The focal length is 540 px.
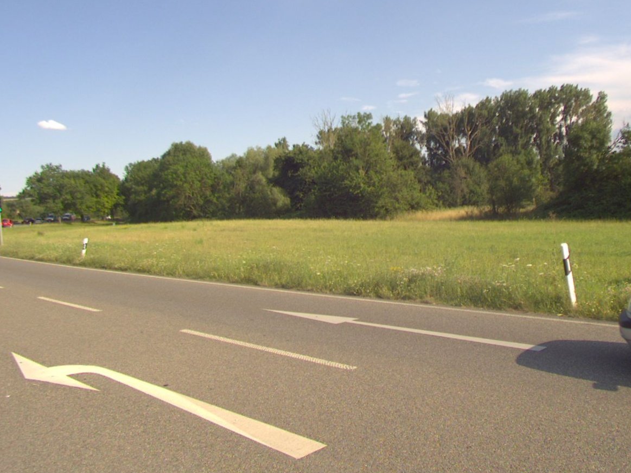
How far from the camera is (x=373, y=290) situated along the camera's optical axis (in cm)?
1069

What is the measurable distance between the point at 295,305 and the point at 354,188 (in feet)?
183

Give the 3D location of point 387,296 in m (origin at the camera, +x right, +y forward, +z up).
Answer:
(1.39, 10.28, -1.12)

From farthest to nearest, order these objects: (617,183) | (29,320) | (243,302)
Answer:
1. (617,183)
2. (243,302)
3. (29,320)

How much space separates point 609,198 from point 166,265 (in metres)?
35.1

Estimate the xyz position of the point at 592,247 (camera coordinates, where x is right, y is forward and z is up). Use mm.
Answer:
(9088, 17102, -353)

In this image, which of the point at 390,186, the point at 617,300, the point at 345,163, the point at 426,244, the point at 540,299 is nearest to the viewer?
the point at 617,300

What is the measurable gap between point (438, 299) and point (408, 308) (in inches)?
35.8

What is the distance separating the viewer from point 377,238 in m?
26.2

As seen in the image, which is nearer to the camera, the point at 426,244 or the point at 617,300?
the point at 617,300

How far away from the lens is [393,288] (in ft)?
36.0

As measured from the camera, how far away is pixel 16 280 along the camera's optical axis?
17.0m

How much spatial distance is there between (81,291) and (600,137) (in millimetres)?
40356

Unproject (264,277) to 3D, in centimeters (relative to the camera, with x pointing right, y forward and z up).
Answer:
(-123, 1344, -98)

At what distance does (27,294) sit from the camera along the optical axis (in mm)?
13045

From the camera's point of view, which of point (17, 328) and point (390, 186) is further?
point (390, 186)

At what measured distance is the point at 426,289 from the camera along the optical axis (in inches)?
398

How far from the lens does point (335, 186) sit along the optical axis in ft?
225

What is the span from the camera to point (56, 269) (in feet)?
70.8

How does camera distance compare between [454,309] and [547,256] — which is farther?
[547,256]

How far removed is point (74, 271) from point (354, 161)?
47.3m

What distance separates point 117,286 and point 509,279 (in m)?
9.54

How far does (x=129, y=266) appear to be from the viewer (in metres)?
18.3
